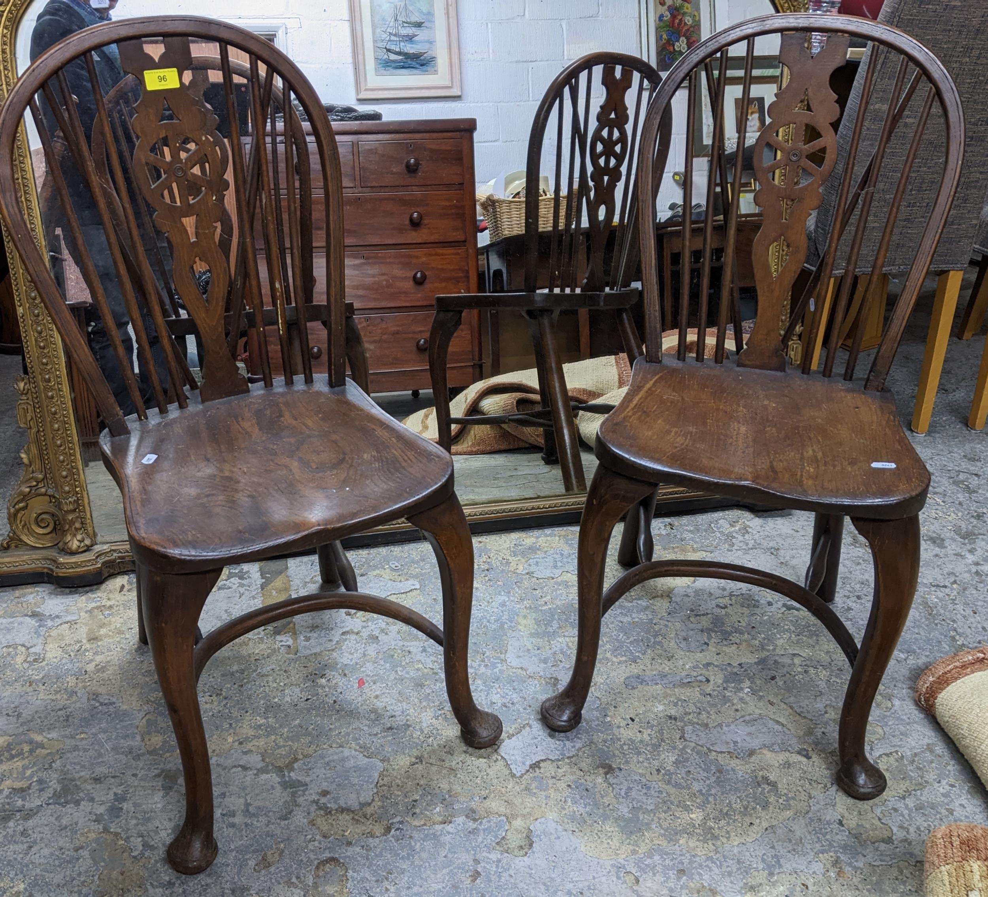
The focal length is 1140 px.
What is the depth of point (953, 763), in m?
1.509
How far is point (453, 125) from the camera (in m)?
2.048
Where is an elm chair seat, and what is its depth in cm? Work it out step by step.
Pixel: (301, 476)
Edge pixels: (121, 491), (447, 455)
Apparent size = √((447 - 121)² + (491 - 455)²) = 328 px
Physical size ≈ 40.0 cm
Depth = focal length · physical size / apparent size = 1140 · 40.0 / 328 = 139.0 cm
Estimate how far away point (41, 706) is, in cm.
165.7
